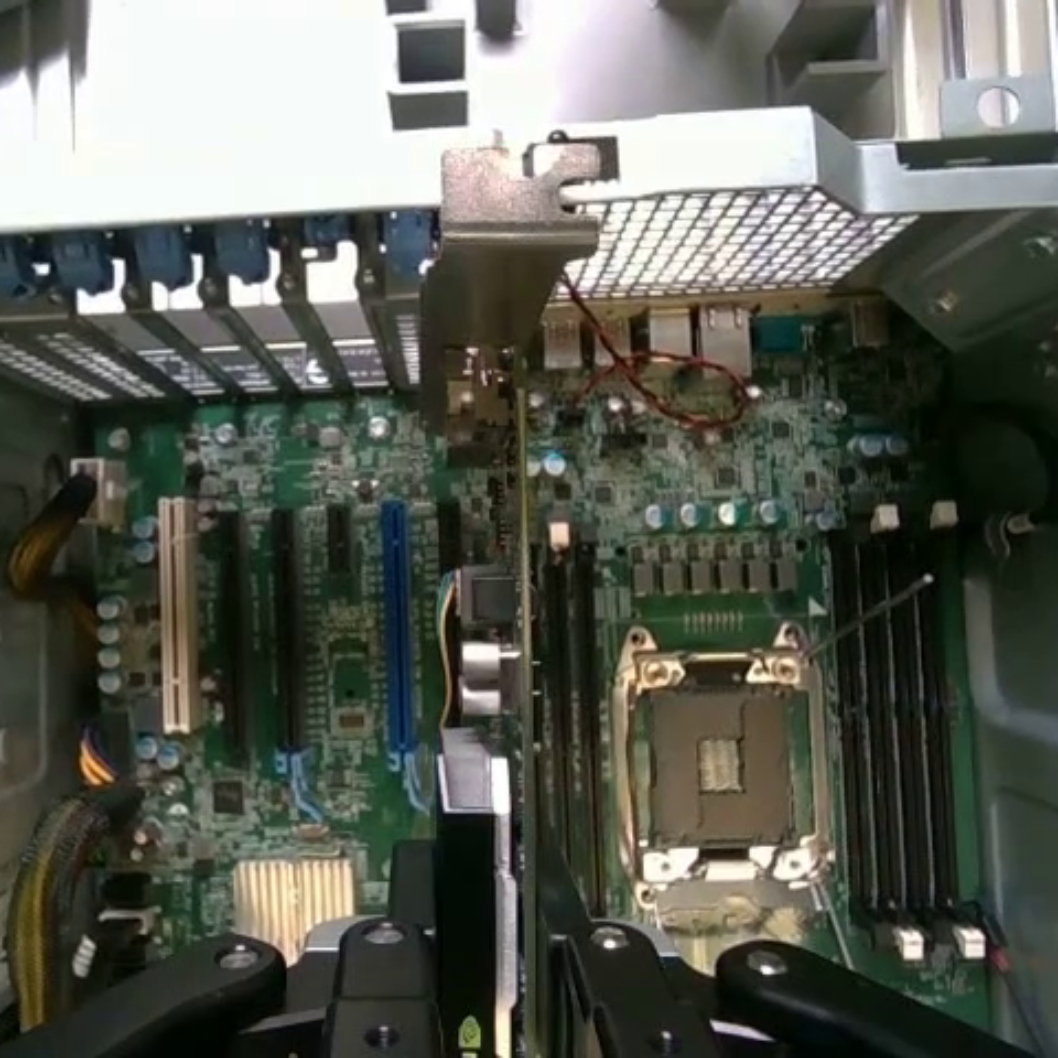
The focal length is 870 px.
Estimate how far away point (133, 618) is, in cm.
32.9
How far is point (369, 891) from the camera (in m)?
0.320
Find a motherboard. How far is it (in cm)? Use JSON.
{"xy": [750, 682], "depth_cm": 31.6}
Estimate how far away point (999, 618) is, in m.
0.299
